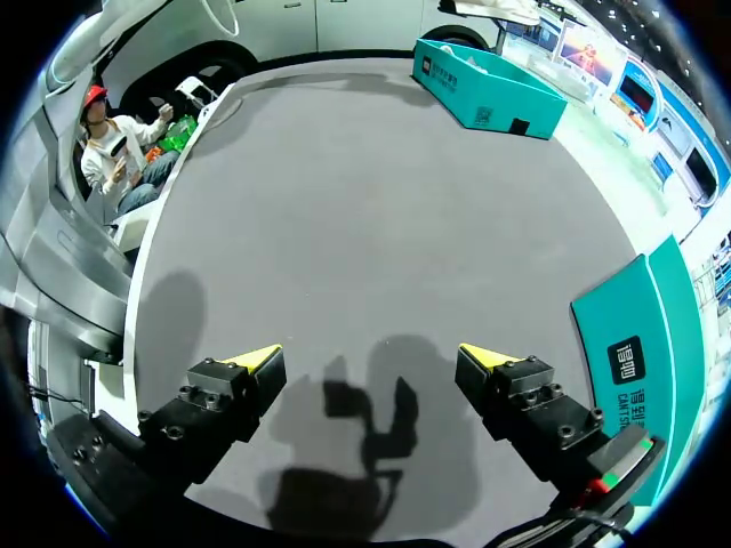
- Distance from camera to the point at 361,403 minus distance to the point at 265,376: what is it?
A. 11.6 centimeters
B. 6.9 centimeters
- A
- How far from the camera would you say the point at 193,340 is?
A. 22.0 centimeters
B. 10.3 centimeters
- A
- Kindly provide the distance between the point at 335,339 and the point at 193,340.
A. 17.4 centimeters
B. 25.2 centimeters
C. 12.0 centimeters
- A
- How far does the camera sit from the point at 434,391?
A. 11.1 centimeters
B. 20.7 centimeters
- B
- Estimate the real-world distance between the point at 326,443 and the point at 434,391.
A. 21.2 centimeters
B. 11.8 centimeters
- B
